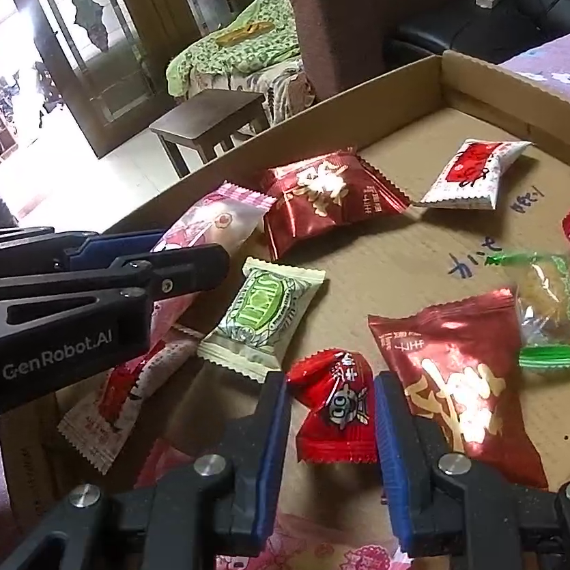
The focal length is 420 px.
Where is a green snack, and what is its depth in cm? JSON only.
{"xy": [249, 343], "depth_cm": 14.5}
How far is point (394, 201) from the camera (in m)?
0.186
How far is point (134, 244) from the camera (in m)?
0.168
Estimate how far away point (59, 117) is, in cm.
329.9
